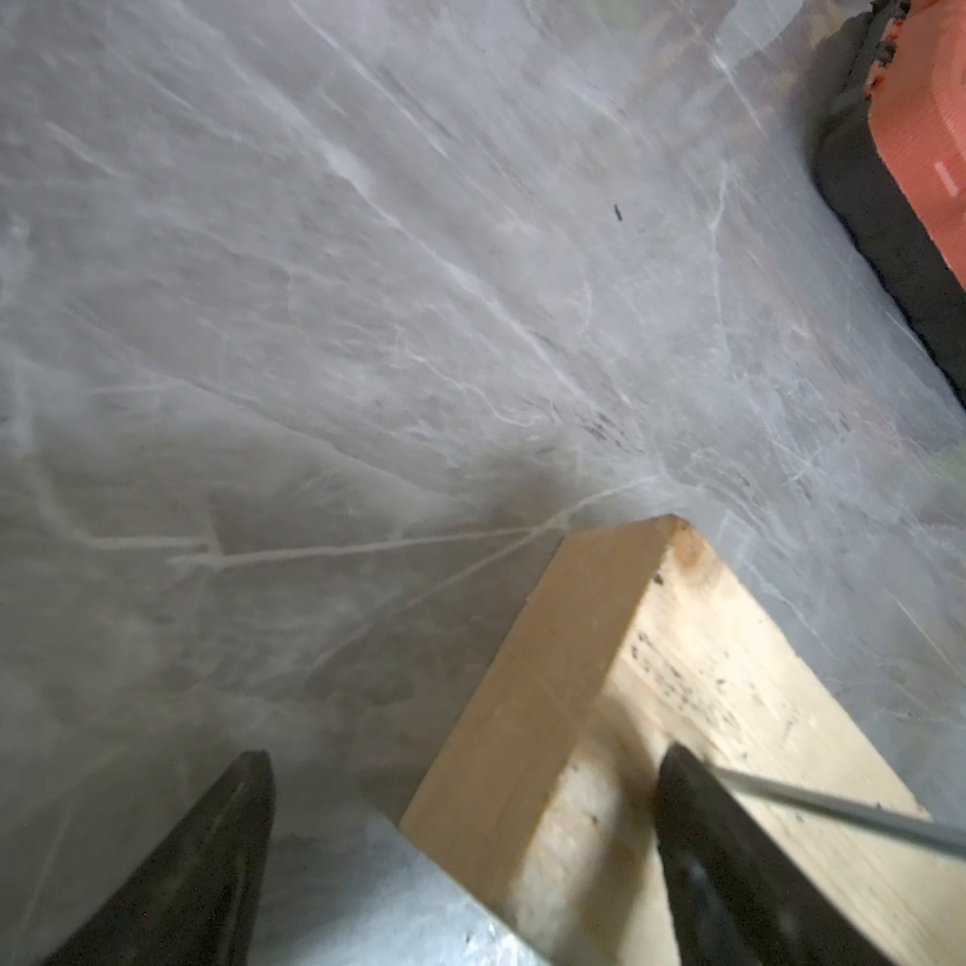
**Question:** Along the hand's own axes, what displacement gets it to the wooden block?
**Answer:** Move 3.4 cm right, 1.4 cm up and 1.4 cm forward.

